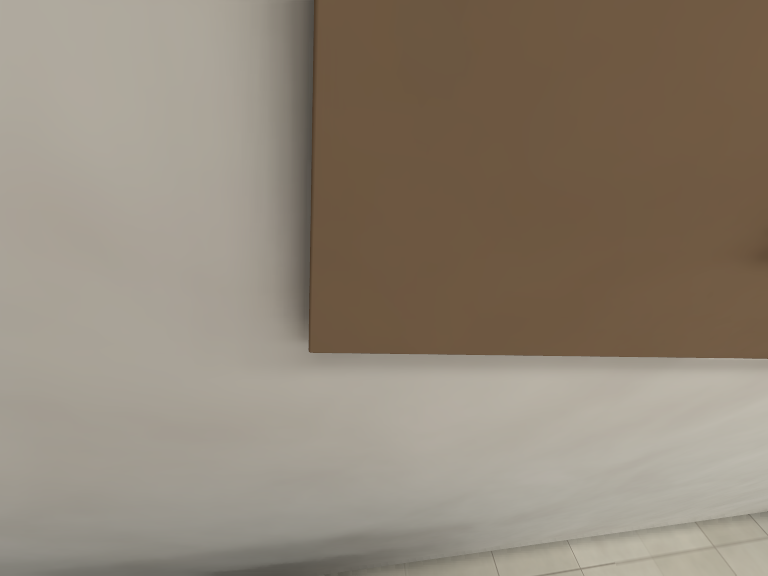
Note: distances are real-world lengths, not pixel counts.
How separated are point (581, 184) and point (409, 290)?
117mm

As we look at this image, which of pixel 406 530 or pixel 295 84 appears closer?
pixel 295 84

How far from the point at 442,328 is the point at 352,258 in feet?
0.318

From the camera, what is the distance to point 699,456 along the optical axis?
0.676 m

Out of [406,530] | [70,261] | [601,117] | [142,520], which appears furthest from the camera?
[406,530]

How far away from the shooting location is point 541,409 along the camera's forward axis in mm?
407

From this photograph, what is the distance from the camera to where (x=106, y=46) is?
124mm

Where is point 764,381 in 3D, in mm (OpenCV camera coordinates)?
(595, 146, 441)

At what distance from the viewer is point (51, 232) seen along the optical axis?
170 millimetres

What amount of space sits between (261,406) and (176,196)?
23.9 cm

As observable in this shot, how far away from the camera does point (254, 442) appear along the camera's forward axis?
0.365 m

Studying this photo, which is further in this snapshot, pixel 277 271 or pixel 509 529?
pixel 509 529

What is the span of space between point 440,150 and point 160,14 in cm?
13.3

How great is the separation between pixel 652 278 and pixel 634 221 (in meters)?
0.068

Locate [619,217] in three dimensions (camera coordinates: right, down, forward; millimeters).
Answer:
(148, -44, 177)

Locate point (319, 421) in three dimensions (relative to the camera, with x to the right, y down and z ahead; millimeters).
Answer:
(-80, 167, 351)

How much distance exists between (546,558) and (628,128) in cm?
182.0

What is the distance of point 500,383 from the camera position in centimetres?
34.7

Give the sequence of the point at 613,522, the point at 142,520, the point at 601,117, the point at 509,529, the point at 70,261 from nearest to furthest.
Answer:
the point at 601,117, the point at 70,261, the point at 142,520, the point at 509,529, the point at 613,522

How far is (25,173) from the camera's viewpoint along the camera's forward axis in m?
0.150

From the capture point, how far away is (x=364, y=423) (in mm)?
369

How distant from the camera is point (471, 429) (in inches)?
16.58

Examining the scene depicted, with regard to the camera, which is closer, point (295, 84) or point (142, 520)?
point (295, 84)
